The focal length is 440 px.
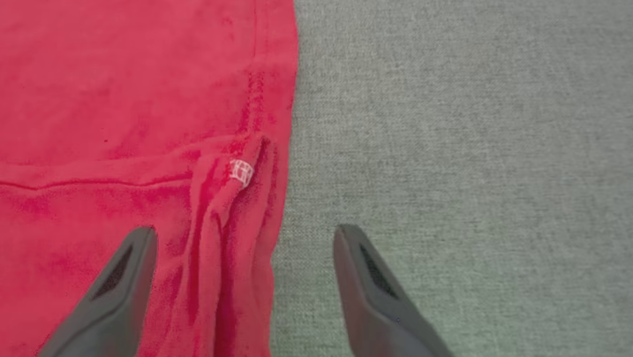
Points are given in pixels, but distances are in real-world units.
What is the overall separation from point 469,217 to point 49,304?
136mm

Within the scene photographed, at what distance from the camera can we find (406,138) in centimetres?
16.7

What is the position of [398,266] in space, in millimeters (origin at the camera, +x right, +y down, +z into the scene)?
(25, 28, 146)

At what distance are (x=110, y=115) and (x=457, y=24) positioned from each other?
0.151m

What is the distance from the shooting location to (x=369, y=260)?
9.5 centimetres

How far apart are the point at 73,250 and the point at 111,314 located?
6.8cm

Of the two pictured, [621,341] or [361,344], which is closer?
[361,344]

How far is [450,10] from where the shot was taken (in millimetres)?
202

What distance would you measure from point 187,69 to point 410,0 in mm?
105

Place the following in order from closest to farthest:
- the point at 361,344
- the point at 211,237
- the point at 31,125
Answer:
the point at 361,344, the point at 211,237, the point at 31,125

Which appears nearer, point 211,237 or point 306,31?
point 211,237

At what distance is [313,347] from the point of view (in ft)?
0.439

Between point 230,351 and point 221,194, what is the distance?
0.043 m

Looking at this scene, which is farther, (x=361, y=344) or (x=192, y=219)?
(x=192, y=219)

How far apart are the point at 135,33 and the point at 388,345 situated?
165 mm

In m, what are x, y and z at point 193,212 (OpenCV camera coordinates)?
(-0.036, 0.010, 0.126)

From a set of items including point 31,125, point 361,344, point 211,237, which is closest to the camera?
point 361,344

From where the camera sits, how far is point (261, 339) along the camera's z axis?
0.402 feet

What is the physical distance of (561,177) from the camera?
0.166 m

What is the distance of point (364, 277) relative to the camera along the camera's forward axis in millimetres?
92

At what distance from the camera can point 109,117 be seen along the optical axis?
15.9 cm

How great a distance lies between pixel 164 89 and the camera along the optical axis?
6.55 inches

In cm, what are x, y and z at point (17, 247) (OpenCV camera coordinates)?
(-9.6, 2.3, 12.6)
